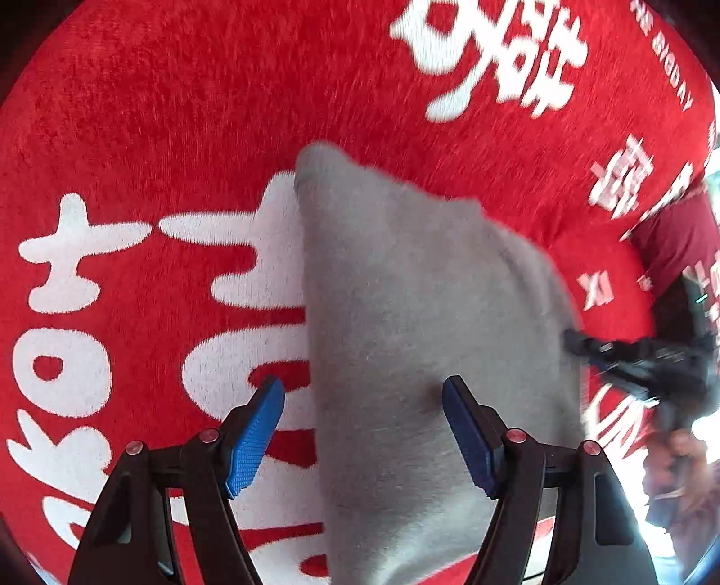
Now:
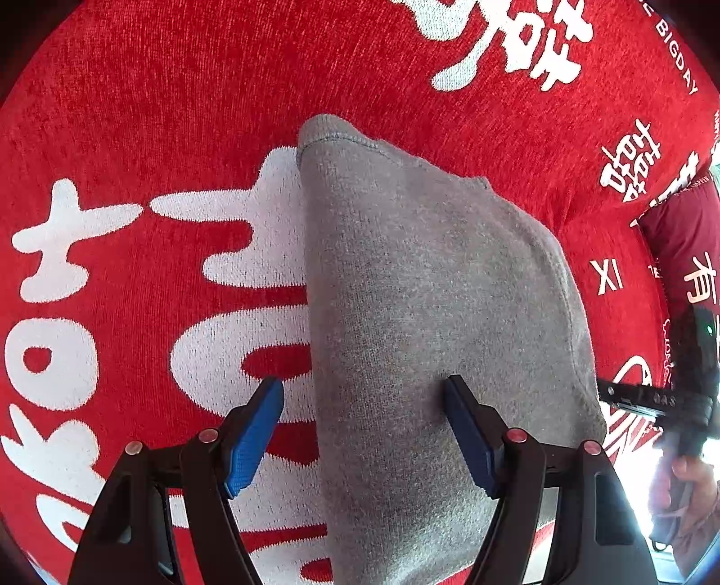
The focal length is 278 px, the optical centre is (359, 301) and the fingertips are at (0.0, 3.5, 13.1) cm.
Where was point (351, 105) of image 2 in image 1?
[349, 134]
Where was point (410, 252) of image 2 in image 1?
[400, 273]
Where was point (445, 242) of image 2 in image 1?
[433, 263]
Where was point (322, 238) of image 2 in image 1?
[319, 260]
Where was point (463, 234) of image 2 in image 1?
[450, 255]
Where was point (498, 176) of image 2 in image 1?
[488, 198]
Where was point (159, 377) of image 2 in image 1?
[170, 388]
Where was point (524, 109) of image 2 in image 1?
[515, 134]
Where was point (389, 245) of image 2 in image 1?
[380, 267]
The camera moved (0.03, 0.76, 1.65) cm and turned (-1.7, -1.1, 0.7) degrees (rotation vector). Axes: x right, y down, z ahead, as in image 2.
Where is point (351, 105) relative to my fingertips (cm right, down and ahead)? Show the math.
Match in image 1: (349, 134)
Lens distortion: too large to triangulate
Depth ≈ 15.1 cm
Right of the camera ≈ -0.5 cm
Down from the camera ≈ -13.0 cm
From the fingertips = (right, down, depth) - fingertips = (-0.5, -13.0, 15.1) - (0.0, 3.5, 13.1) = (-0.5, -16.5, 2.0) cm
Would the fingertips close on that exact spot? no
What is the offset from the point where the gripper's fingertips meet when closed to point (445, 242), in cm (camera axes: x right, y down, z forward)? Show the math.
Match in image 1: (433, 263)
Lens distortion: too large to triangulate
Depth ≈ 13.2 cm
Right of the camera ≈ 4.3 cm
Down from the camera ≈ -3.0 cm
From the fingertips = (right, down, depth) - fingertips = (4.3, -3.0, 13.2) - (0.0, 3.5, 13.1) = (4.3, -6.5, 0.1) cm
Would the fingertips close on that exact spot? no
